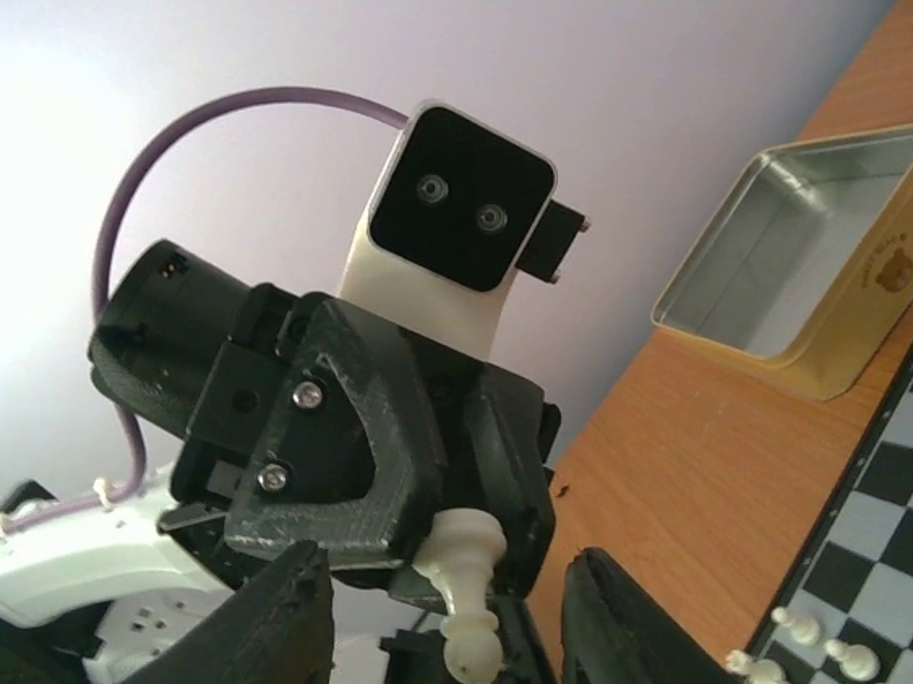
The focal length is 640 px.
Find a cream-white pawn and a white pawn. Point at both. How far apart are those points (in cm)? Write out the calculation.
Cream-white pawn: pixel (462, 550), depth ~ 9.6 cm
White pawn: pixel (858, 663), depth ~ 29.7 cm
Gap in the image plane ~ 22.6 cm
Depth gap = 29.7 - 9.6 = 20.1 cm
Total distance = sqrt(gap in the image plane**2 + depth gap**2) = sqrt(22.6**2 + 20.1**2) = 30.2 cm
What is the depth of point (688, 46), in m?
0.639
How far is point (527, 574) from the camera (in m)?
0.102
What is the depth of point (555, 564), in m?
0.599
